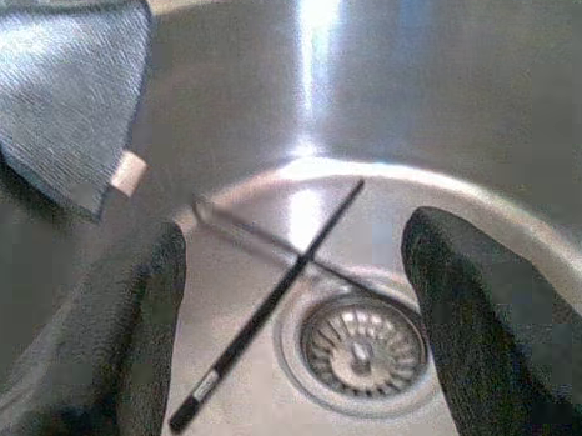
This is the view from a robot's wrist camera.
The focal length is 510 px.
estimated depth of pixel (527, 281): 0.074 m
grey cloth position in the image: (40, 109)
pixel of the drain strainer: (364, 344)
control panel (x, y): not in the image
